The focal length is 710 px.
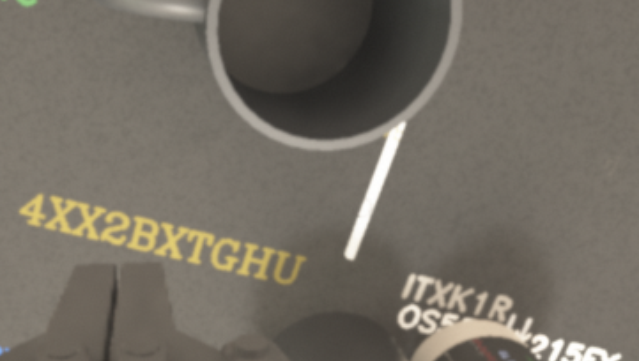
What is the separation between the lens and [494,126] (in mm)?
326

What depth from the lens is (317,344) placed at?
31.3cm

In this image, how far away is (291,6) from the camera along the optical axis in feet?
0.94

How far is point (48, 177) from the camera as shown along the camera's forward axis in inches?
11.41

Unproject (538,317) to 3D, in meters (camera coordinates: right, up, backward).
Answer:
(0.099, -0.065, -0.361)

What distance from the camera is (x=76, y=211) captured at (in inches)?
11.68

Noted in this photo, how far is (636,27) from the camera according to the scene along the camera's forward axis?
0.33 metres

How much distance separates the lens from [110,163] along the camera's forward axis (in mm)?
294

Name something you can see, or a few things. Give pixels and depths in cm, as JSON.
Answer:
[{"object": "mug", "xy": [317, 15], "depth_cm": 29.1}]

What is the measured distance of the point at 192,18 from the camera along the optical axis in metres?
0.21

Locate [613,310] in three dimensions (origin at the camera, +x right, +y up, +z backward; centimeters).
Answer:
(13.2, -6.1, -36.7)
